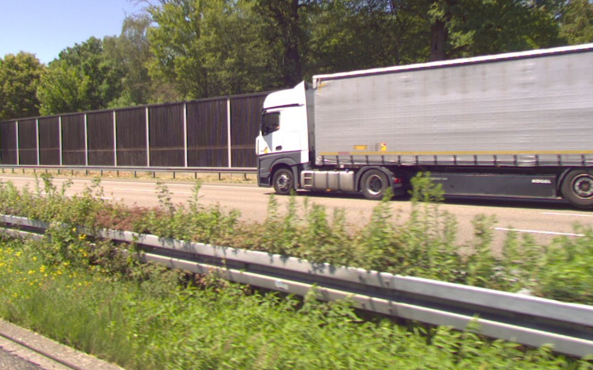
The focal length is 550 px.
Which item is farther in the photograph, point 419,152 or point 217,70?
point 217,70

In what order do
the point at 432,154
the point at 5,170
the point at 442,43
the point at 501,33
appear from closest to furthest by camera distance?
the point at 432,154 < the point at 5,170 < the point at 501,33 < the point at 442,43

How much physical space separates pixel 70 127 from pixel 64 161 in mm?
2981

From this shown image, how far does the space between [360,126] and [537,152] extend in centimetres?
614

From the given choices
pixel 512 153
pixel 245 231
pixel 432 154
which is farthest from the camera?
pixel 432 154

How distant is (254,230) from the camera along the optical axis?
34.7ft

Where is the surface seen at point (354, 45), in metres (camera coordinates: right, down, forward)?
(4.46, -10.54, 42.35)

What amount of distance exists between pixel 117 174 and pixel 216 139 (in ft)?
35.5

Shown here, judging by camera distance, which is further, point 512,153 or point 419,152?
point 419,152

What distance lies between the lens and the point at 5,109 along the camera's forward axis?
166 ft

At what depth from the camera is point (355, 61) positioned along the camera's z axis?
39169 mm

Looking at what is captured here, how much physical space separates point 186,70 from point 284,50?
17.2m

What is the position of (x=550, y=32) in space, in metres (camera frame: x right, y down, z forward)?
(16.47, -9.64, 36.27)

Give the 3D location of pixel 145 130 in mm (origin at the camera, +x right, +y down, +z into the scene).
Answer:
(-10562, -3751, 37638)

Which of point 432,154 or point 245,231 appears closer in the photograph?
point 245,231

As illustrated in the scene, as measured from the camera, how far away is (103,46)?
250ft

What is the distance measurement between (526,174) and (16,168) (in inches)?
973

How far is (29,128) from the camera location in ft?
158

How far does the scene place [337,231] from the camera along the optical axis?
10272 mm

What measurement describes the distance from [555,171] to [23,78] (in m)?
50.4

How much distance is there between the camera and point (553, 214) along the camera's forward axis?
1346 cm

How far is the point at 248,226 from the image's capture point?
36.4 feet

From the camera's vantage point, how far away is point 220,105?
3318 centimetres
